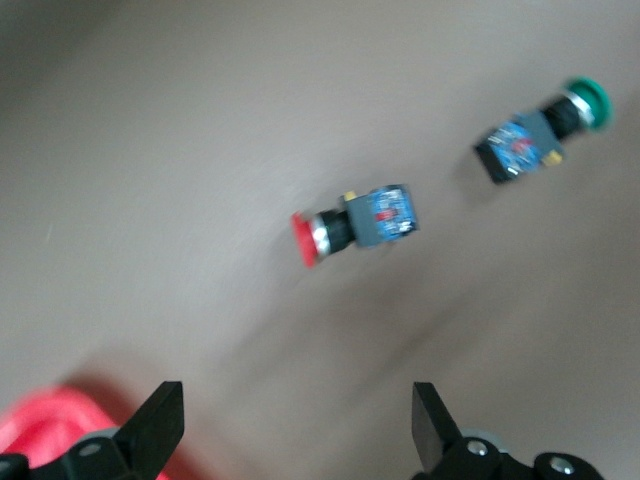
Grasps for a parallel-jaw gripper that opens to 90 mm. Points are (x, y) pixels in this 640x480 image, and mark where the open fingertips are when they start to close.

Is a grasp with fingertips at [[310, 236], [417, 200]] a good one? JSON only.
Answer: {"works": false, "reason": "finger_hits_object"}

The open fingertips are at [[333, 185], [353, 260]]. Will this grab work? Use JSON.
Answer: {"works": true}

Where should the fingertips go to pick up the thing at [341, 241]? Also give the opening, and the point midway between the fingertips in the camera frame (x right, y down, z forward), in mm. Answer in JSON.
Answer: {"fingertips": [[339, 180], [364, 261]], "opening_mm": 59, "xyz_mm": [20, -16, 270]}

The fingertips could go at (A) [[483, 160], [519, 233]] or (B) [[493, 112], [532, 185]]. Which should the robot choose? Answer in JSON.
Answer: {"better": "B", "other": "finger_hits_object"}

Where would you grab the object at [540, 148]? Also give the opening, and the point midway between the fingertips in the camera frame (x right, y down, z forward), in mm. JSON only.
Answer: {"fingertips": [[512, 100], [556, 175]], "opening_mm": 61, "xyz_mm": [148, -75, 270]}

